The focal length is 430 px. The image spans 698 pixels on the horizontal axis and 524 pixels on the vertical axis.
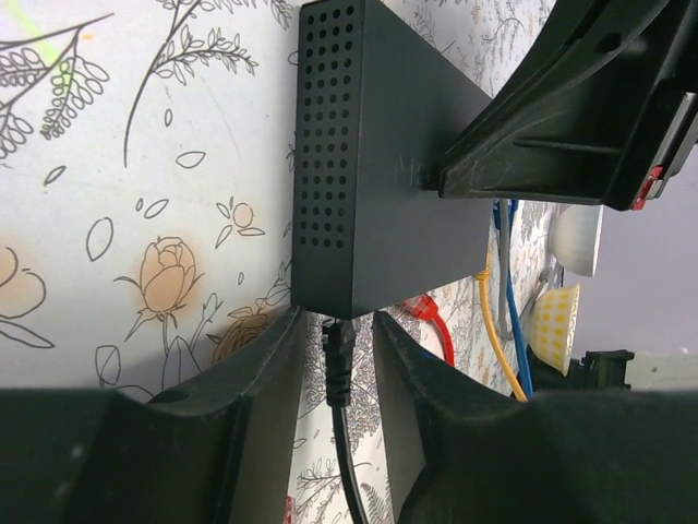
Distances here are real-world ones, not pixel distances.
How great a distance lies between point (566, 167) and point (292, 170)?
0.12m

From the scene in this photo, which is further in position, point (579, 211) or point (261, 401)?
point (579, 211)

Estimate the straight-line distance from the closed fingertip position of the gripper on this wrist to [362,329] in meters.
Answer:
0.05

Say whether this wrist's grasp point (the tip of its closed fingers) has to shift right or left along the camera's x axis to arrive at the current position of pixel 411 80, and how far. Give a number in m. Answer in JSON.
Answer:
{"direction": "right", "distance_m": 0.027}

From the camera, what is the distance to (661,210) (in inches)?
27.12

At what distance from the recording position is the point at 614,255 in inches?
30.21

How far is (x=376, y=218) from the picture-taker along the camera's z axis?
14.4 centimetres

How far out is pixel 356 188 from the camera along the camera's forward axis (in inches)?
5.17

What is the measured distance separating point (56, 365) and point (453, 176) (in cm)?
14.2

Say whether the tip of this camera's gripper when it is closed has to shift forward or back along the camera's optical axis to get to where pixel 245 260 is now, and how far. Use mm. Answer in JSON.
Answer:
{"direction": "back", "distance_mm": 20}

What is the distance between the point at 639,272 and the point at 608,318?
0.12 metres

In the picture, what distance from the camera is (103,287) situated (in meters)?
0.09

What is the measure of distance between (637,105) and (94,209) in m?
0.20

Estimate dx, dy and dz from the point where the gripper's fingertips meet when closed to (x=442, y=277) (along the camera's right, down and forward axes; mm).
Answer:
(49, -12, 52)

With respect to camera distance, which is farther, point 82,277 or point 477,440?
point 82,277

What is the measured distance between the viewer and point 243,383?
0.267ft

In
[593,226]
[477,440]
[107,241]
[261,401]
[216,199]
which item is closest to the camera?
[477,440]

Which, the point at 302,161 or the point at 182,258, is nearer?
the point at 182,258

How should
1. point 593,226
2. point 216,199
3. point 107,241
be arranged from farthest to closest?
point 593,226 > point 216,199 > point 107,241

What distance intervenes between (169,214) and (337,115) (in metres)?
0.06

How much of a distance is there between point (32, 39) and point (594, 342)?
1.00 m

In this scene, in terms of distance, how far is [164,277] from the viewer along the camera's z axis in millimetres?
107

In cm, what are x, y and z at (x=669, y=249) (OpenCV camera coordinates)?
(55.5, -2.8, 71.3)

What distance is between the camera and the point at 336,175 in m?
0.13

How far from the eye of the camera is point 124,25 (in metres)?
0.09

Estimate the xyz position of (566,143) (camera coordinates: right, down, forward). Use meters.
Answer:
(0.094, -0.051, 0.175)

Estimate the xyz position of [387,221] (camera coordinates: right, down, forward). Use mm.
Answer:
(17, -16, 151)
